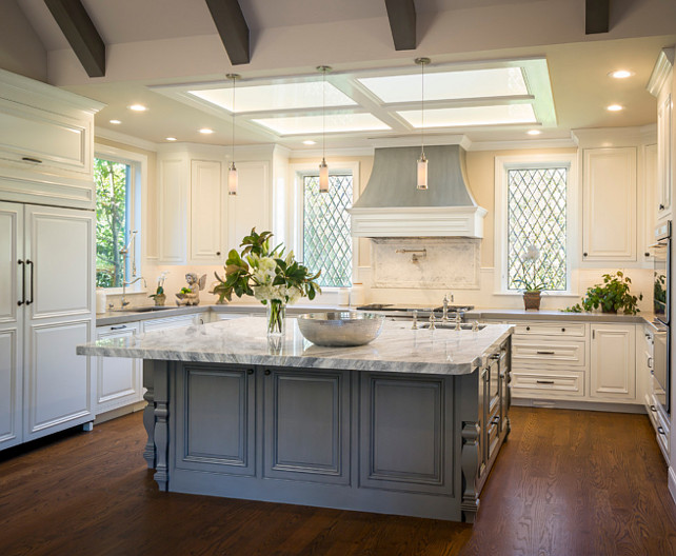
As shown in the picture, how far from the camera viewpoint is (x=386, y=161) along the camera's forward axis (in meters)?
6.66

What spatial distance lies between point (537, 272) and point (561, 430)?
6.49ft

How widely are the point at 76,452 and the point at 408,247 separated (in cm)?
383

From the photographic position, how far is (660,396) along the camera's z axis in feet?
14.0

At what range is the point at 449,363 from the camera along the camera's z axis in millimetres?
2895

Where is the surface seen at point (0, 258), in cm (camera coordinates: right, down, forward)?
(-218, -13, 430)

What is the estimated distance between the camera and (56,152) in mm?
4719

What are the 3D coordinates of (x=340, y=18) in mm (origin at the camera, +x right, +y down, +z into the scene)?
(17, -1661, 4262)

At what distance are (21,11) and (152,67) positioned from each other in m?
0.97

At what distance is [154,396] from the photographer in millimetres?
3744

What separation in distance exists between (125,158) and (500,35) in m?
3.94

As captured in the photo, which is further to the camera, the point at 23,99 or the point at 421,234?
the point at 421,234

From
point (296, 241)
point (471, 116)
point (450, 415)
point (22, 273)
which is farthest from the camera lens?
point (296, 241)

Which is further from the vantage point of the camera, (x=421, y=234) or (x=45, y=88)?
(x=421, y=234)

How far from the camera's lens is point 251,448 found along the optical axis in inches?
141

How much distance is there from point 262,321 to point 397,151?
2.69 meters

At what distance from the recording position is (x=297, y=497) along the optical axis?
11.6 feet

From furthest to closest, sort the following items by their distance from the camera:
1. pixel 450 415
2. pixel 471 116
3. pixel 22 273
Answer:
pixel 471 116, pixel 22 273, pixel 450 415

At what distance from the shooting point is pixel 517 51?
13.1 ft

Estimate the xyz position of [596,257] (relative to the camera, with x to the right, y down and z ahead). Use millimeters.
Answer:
(2391, -190, 6160)

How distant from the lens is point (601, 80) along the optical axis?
4520 millimetres

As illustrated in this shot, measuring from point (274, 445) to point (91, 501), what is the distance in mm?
1041

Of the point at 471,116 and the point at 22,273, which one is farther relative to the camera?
the point at 471,116
